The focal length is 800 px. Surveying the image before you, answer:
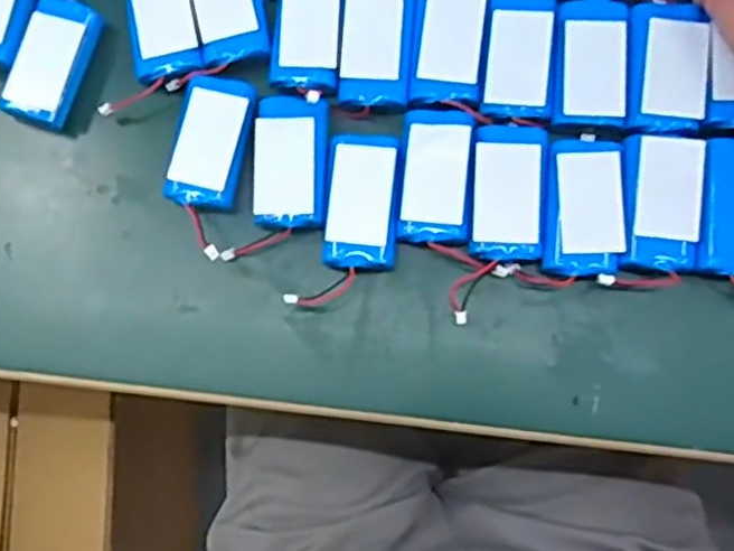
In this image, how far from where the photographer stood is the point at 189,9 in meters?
0.422

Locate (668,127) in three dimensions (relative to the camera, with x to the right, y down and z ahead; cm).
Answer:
(14.9, -7.3, 39.4)

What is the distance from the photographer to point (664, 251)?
0.387 metres

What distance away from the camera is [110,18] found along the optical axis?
1.441ft

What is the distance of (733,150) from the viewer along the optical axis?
0.393m

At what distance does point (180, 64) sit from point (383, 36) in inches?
4.24

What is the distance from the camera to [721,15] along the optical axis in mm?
392

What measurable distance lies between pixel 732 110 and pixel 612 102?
0.058 meters

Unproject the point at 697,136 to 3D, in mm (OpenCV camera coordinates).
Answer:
(163, -69, 394)

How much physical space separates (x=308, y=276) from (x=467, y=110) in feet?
0.388

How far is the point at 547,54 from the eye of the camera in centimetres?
40.3

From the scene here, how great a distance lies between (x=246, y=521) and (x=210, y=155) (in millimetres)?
274

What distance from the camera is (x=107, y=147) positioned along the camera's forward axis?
43.5 centimetres

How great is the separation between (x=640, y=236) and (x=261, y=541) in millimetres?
329

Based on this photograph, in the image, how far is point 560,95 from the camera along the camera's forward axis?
402mm

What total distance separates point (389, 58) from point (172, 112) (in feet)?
0.400

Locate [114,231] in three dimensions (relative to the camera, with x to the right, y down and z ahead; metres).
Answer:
(-0.136, -0.024, 0.428)

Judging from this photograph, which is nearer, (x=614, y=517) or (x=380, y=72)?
(x=380, y=72)

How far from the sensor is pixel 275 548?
1.777ft

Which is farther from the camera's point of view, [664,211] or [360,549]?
[360,549]
